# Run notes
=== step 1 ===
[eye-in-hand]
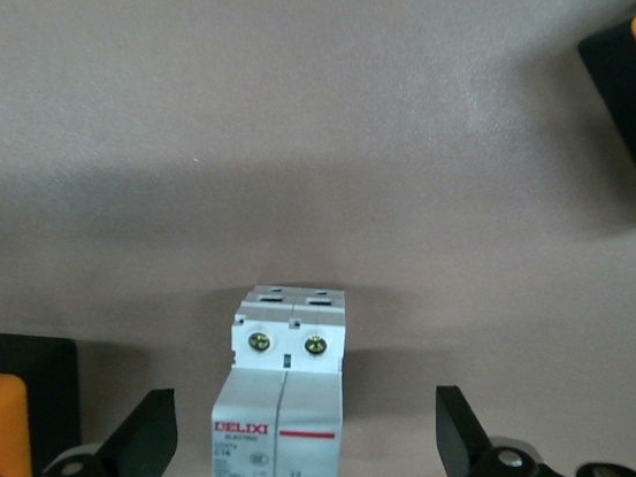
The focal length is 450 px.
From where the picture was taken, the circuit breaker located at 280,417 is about 4.8 inches away.
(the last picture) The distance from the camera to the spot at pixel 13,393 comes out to 6.1 inches.
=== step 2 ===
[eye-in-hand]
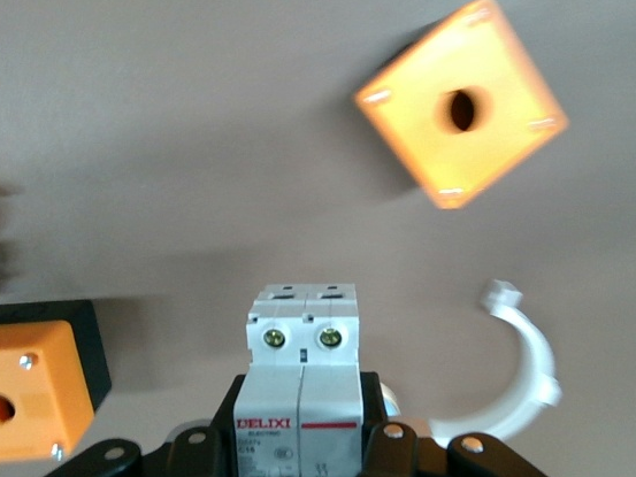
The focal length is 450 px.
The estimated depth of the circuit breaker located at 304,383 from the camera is 5.3 inches.
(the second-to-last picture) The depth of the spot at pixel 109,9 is 6.4 inches.
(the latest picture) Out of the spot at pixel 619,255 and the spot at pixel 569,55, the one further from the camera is the spot at pixel 619,255.
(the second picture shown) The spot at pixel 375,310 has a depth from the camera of 12.8 inches.
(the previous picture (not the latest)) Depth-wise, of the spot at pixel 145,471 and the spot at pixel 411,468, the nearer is the spot at pixel 145,471.
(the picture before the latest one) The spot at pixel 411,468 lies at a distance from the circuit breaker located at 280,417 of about 4.0 inches.
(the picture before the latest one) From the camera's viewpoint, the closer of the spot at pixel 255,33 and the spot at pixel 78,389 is the spot at pixel 255,33.
